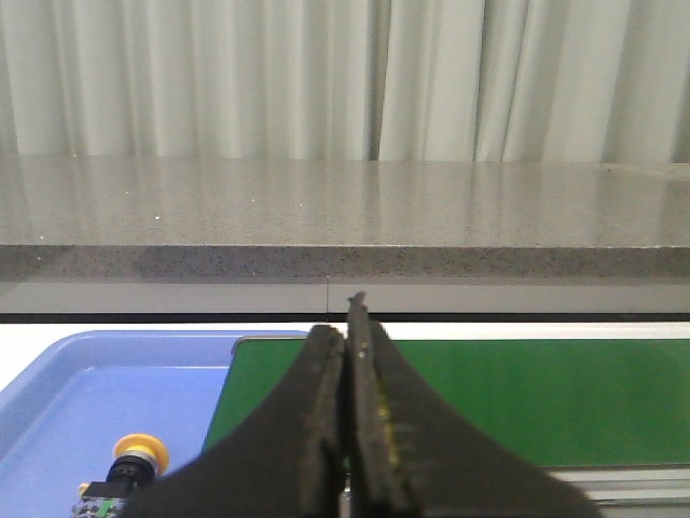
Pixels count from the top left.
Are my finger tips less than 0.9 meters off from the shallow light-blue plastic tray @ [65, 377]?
Yes
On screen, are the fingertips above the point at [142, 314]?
No
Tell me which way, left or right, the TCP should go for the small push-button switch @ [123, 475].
Left
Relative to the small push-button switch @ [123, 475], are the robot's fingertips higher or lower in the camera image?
Higher
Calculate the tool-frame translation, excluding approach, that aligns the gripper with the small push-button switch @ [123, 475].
Left 0.136 meters and down 0.184 meters
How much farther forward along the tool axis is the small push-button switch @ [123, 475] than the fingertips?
0.166 meters
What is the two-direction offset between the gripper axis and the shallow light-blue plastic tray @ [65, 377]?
Left 0.242 meters and down 0.208 meters
